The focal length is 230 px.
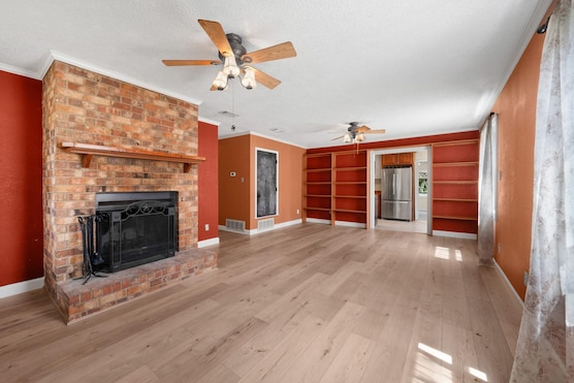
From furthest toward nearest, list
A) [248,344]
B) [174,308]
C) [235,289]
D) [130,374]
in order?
[235,289] → [174,308] → [248,344] → [130,374]

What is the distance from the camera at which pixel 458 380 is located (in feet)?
4.72

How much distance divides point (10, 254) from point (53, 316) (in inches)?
39.7

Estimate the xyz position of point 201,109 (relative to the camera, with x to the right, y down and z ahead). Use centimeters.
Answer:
(-145, -137, 378)

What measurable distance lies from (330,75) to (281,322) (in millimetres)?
2637

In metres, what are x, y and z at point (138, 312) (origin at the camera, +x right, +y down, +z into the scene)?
(-1.36, 1.10, 2.03)

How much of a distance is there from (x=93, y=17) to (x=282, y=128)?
3774 millimetres

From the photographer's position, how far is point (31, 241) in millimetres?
2379

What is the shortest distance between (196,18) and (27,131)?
2.33m

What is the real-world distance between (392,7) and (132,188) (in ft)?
10.1

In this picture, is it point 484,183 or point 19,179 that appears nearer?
point 19,179

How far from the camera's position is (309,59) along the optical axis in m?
2.37

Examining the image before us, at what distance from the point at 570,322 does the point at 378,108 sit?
3443mm

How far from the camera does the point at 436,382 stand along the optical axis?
142 cm

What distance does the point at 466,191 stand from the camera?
5.56m

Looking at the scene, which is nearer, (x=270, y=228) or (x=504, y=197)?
(x=504, y=197)

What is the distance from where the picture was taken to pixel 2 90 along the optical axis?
2210 mm

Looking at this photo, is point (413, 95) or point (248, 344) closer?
point (248, 344)

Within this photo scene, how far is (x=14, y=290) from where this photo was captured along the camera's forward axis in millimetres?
2266

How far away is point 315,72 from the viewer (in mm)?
2659

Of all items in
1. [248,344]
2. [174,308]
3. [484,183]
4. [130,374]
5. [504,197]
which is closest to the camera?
[130,374]

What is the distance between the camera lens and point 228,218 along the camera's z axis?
587 centimetres

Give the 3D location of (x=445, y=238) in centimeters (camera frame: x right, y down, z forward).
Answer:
(345, 104, 537)
